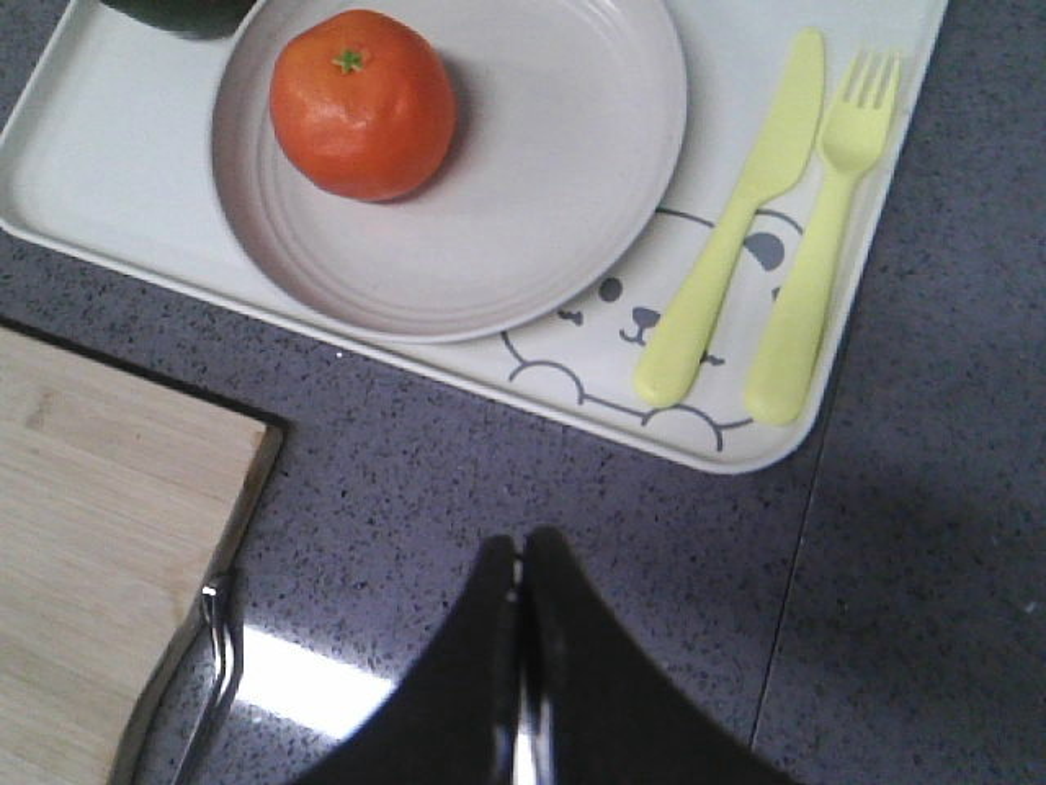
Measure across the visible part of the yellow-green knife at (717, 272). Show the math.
Real span: about 16.3 cm
Edge pixels: (653, 406), (823, 55)
Apparent span = sqrt((823 - 653)^2 + (406 - 55)^2) = 390 px
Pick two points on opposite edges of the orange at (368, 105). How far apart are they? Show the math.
Real span: about 6.8 cm
Edge pixels: (283, 148), (443, 68)
Apparent span = sqrt((443 - 283)^2 + (148 - 68)^2) = 179 px
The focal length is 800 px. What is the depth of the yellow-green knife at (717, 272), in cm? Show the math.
Distance from the camera = focal length * real span / apparent span = 800 * 16.3 / 390 = 33.4 cm
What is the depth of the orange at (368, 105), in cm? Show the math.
Distance from the camera = focal length * real span / apparent span = 800 * 6.8 / 179 = 30.4 cm
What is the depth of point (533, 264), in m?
0.33
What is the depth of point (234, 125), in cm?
34.7
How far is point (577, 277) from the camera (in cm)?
31.5
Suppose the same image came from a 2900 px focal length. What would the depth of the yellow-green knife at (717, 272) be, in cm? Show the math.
Distance from the camera = focal length * real span / apparent span = 2900 * 16.3 / 390 = 121.2 cm
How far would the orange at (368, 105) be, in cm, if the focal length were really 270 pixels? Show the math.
Distance from the camera = focal length * real span / apparent span = 270 * 6.8 / 179 = 10.3 cm
